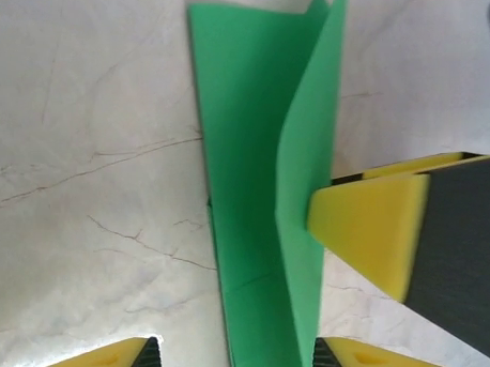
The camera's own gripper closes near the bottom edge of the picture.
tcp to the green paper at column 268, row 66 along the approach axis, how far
4 inches

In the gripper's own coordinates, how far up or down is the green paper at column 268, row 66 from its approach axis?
2 inches up

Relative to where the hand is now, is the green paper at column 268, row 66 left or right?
right

